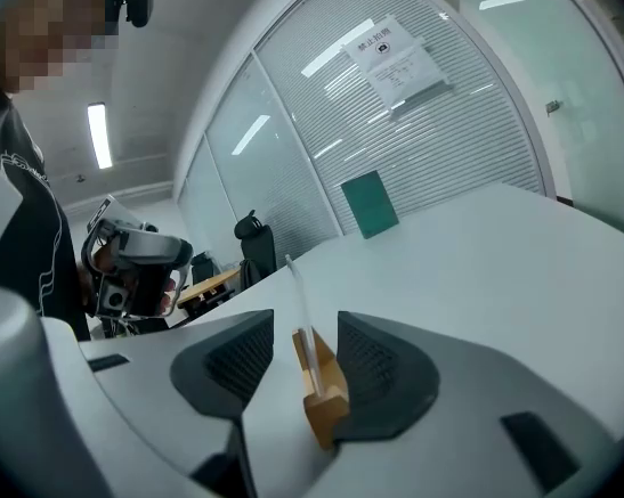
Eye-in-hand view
(1) How far is the point at (x=443, y=125) located from the point at (x=374, y=266) in centimetres? Leave out the unit.
Solution: 71.9
(2) The point at (x=331, y=217) vs the point at (x=443, y=125), which is nearer the lens?
Solution: point at (x=443, y=125)
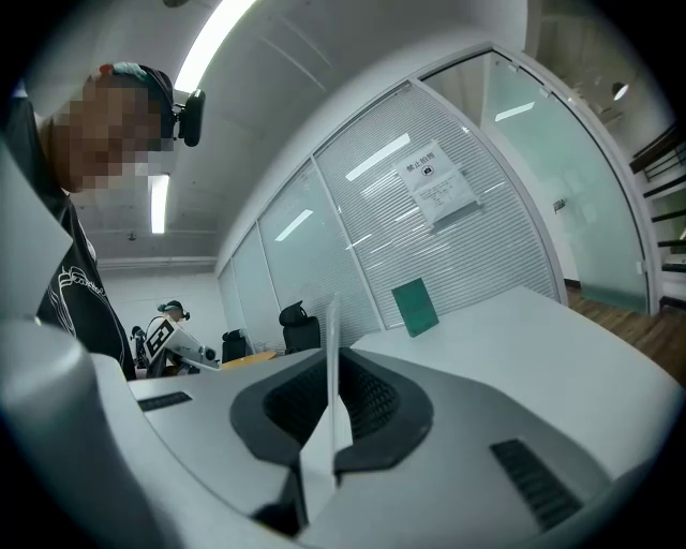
(3) How far is the point at (x=281, y=309) located from the point at (x=312, y=136) in centimetres? Leave out the unit.
Solution: 186.7
(4) The point at (x=270, y=173) vs the point at (x=391, y=306), which is nearer the lens?
Solution: point at (x=391, y=306)
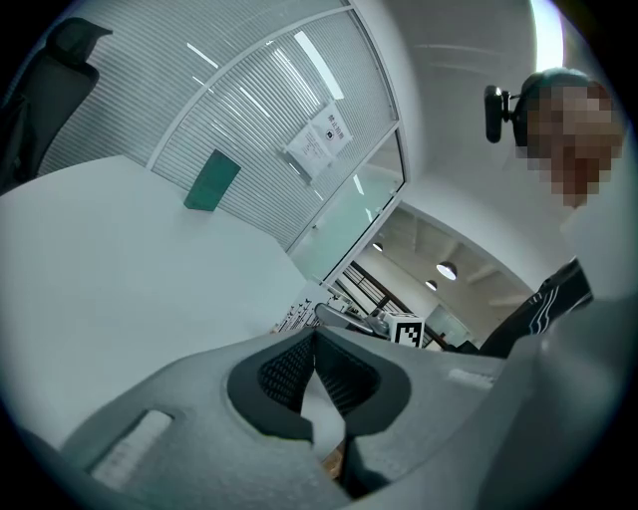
(5) How far is the point at (x=285, y=120) located from the green block near (x=211, y=179) in centimetres? Leave out the unit.
Solution: 55.4
(6) The green block near (x=211, y=179) vs the point at (x=256, y=124), which is nearer the lens?
Solution: green block near (x=211, y=179)
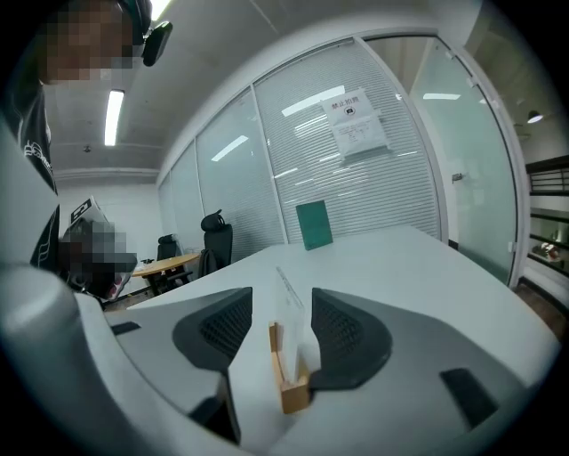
(7) How far is the point at (x=273, y=168) located from the point at (x=241, y=237) in centimetres? Leave out the unit.
Solution: 73.1
(8) The point at (x=241, y=237) vs the point at (x=272, y=197), which is nearer the lens?
Solution: point at (x=272, y=197)
